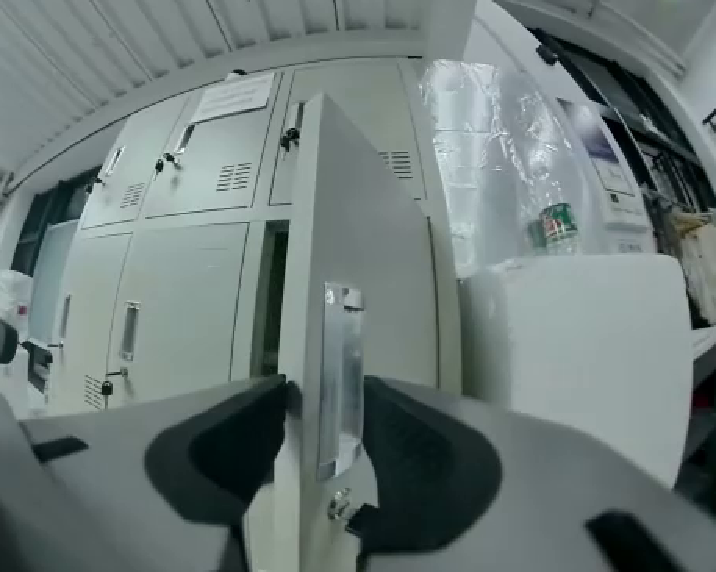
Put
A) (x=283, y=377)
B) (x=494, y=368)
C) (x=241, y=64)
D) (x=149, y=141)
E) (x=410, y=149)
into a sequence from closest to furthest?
1. (x=283, y=377)
2. (x=494, y=368)
3. (x=410, y=149)
4. (x=149, y=141)
5. (x=241, y=64)

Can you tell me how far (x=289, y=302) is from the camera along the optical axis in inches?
4.68

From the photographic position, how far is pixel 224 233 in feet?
1.154

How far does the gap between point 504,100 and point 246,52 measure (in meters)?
1.582

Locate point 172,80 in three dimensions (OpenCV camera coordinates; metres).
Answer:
(-1.286, -1.469, 1.012)

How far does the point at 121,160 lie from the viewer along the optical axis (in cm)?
41.3

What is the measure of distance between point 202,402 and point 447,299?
313 millimetres

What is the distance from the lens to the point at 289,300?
11.9 cm

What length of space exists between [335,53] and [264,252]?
146.7cm

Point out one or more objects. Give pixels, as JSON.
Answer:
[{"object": "water bottle", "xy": [554, 230]}, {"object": "white block", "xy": [587, 332]}, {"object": "locker door", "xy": [360, 222]}]

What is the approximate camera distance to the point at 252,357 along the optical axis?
1.031 ft

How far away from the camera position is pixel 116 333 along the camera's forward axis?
31.4 cm

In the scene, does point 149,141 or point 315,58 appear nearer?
point 149,141

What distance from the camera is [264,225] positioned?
1.160 feet

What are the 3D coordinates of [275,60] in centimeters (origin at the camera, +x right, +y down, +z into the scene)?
(-45.4, -136.0, 100.5)

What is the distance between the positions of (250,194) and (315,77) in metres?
0.356

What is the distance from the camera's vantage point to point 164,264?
341 millimetres

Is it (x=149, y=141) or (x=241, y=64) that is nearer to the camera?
(x=149, y=141)
